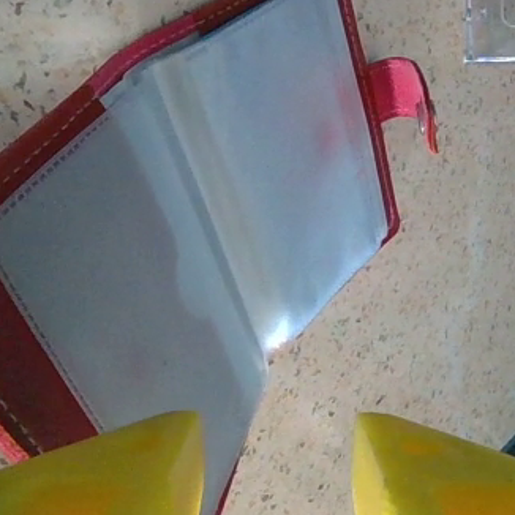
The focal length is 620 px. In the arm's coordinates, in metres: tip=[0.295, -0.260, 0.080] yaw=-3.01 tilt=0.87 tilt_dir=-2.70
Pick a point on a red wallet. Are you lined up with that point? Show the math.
Red wallet: pixel (52, 289)
Spot straight below the gripper: (113, 355)
Error right in the image ≈ -0.013 m
Error up in the image ≈ 0.018 m
Image right, in the arm's axes = (cos(yaw), sin(yaw)) = (cos(-3.01), sin(-3.01)) = (-0.991, -0.131)
Image up, in the arm's axes = (-sin(yaw), cos(yaw)) = (0.131, -0.991)
Move = error right × image right + error up × image up = -0.013 × (-0.991, -0.131) + 0.018 × (0.131, -0.991) = (0.015, -0.016) m
Goal = tip + move = (0.295, -0.260) + (0.015, -0.016) = (0.310, -0.276) m
Length of the move = √(0.015² + (-0.016)²) = 0.022 m
Lined up (within 0.02 m)? 0.022 ≥ 0.02, so no
